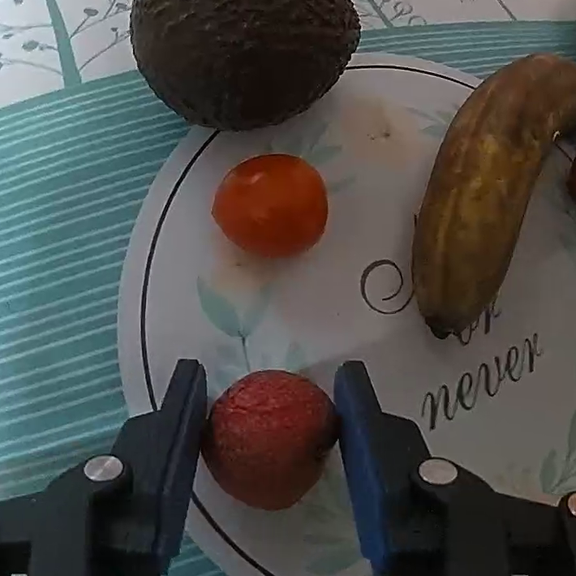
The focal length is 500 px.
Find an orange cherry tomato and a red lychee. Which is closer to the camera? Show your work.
Orange cherry tomato: pixel (269, 204), depth: about 12.6 cm
Red lychee: pixel (266, 438), depth: about 9.9 cm
Depths: 9.9 < 12.6
Answer: red lychee
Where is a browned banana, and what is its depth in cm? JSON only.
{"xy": [489, 189], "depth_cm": 13.0}
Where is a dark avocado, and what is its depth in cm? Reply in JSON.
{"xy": [246, 27], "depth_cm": 11.0}
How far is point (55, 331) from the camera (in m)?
0.127
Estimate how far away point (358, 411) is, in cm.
9.7
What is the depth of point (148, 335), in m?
0.131
